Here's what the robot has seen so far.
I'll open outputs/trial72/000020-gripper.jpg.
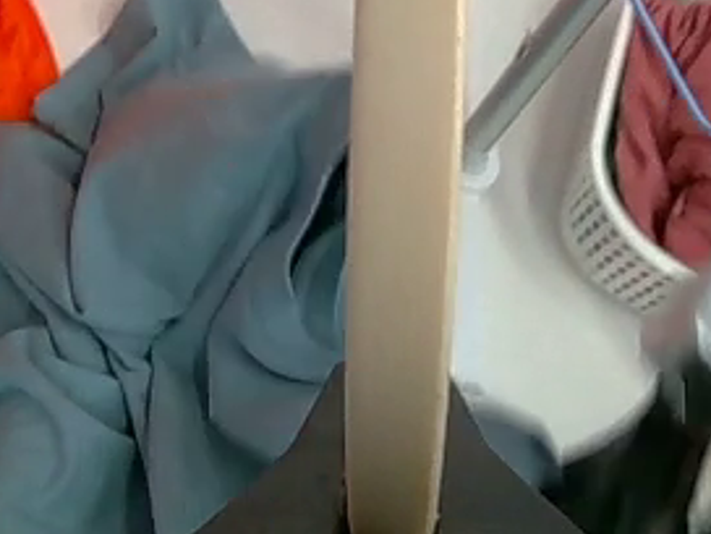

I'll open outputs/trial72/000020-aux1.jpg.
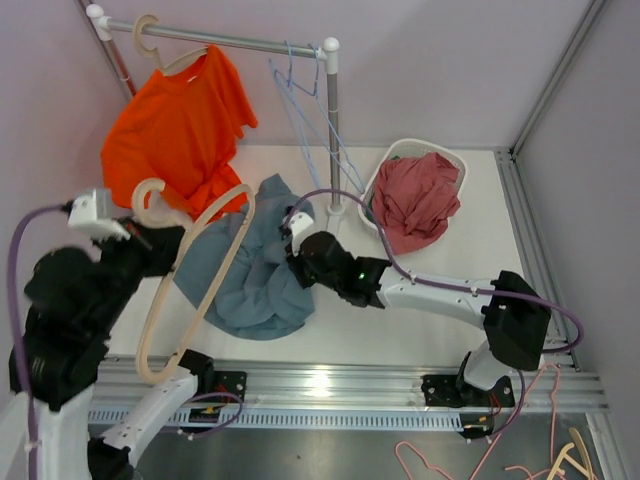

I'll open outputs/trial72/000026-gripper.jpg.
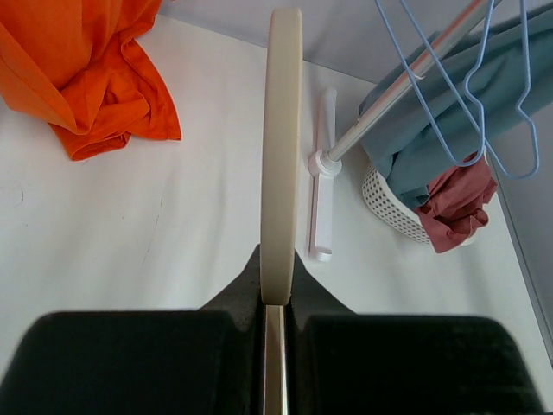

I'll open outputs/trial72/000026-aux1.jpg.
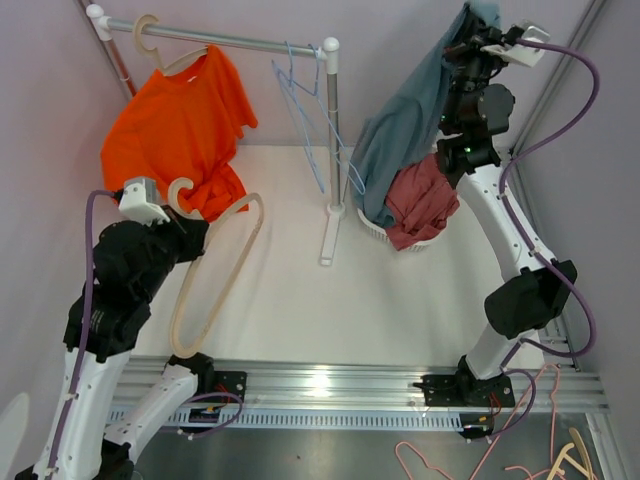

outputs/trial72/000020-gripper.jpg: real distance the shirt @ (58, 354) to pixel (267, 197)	14.1 cm
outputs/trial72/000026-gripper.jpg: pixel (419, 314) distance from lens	57.9 cm
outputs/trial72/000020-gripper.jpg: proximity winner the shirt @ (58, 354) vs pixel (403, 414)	pixel (403, 414)
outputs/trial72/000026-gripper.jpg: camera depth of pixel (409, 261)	63.6 cm
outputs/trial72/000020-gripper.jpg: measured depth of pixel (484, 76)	77.4 cm
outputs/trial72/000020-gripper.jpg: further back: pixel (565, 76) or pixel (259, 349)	pixel (565, 76)
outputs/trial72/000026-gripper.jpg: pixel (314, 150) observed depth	64.8 cm
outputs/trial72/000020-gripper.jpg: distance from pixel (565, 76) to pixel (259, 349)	38.0 cm
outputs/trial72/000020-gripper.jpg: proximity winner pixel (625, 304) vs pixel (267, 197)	pixel (267, 197)
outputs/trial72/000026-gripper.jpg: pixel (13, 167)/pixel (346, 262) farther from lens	pixel (346, 262)
